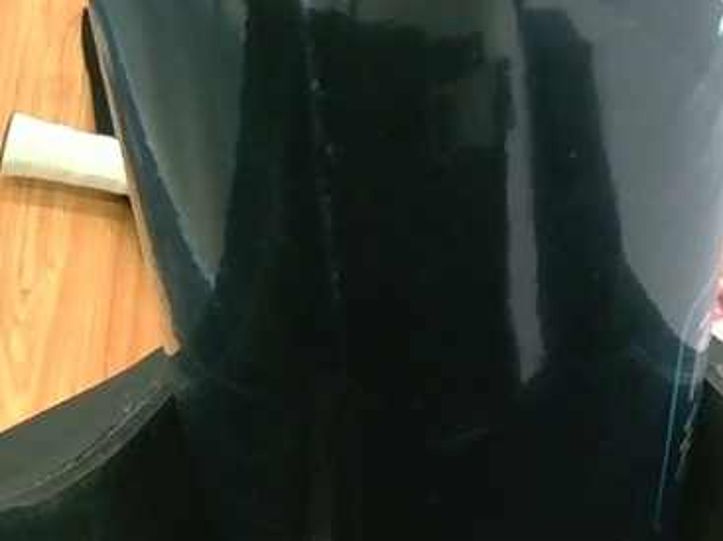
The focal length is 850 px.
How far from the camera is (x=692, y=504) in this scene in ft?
0.353

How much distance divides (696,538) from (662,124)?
0.204ft

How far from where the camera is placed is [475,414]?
0.082 m

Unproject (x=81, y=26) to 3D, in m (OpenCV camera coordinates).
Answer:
(-0.157, -0.139, 0.492)

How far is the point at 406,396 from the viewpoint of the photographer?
0.265 ft

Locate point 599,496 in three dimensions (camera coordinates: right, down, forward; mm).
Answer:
(26, 24, 89)

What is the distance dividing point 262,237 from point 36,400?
32.6cm

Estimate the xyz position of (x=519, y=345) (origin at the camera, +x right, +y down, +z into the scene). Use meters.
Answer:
(0.015, 0.007, 0.079)

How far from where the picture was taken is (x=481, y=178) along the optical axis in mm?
71

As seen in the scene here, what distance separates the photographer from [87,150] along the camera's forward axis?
1.349 ft

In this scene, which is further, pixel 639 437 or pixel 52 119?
pixel 52 119

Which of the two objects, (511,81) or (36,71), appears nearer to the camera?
(511,81)

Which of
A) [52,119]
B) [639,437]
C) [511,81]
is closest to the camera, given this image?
[511,81]

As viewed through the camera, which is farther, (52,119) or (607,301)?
(52,119)

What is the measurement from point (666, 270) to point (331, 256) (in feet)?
0.110

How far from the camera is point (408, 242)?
7.4 centimetres

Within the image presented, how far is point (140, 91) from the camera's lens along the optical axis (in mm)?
80

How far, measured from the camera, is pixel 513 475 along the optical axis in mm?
85

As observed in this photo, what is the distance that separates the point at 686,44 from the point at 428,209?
0.090ft

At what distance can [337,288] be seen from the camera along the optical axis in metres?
0.077

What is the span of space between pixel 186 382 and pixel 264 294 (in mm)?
23

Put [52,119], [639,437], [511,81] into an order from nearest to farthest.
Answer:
[511,81] → [639,437] → [52,119]

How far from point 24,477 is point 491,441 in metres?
0.044
